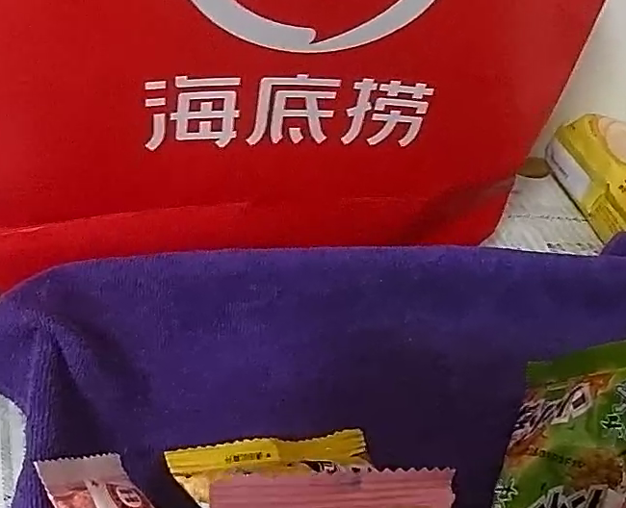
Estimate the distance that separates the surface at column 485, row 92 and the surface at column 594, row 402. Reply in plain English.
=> Close to 4.6 in.
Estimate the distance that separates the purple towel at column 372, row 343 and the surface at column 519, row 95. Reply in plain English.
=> Close to 4.5 in.
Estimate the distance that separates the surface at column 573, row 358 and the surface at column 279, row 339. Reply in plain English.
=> Close to 4.2 in.
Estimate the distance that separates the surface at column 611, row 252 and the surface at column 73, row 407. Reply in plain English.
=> Close to 10.7 in.
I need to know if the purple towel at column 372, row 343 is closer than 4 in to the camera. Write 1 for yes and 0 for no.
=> 0
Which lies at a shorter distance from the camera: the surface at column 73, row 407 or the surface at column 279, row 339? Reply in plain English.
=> It looks like the surface at column 73, row 407 is nearer.
